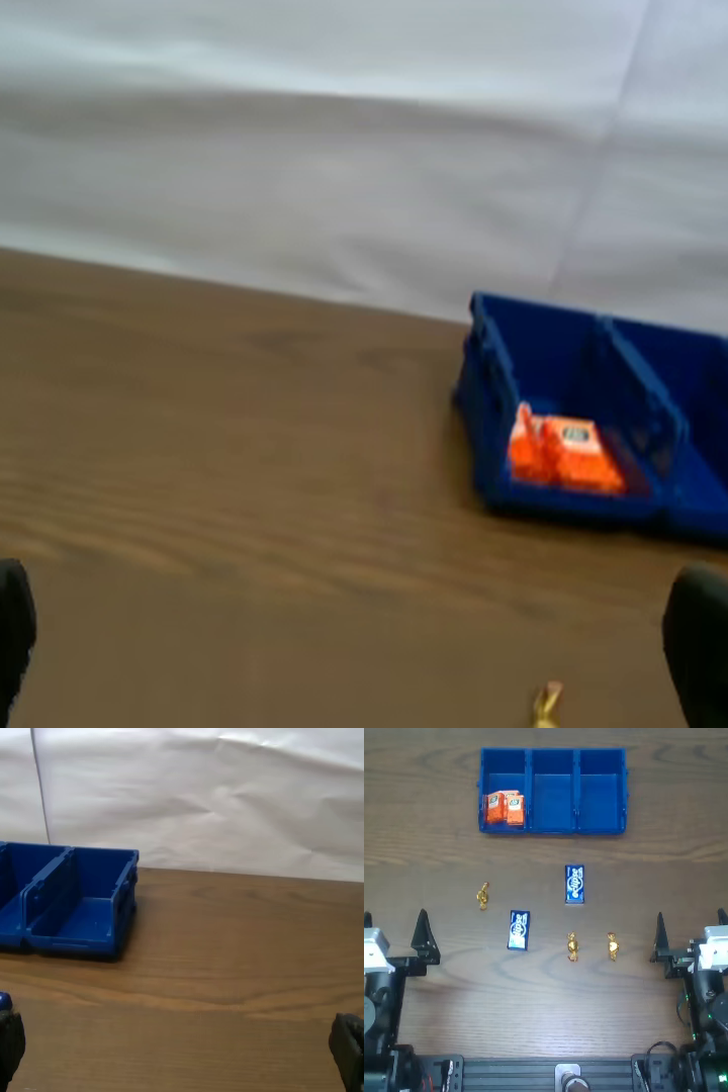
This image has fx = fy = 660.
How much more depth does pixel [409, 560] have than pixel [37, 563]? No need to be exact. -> around 5 centimeters
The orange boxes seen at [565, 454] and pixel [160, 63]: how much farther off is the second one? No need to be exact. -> around 12 centimeters
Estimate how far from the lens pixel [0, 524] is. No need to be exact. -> around 32 centimeters
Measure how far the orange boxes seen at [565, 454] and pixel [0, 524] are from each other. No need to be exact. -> around 32 centimeters
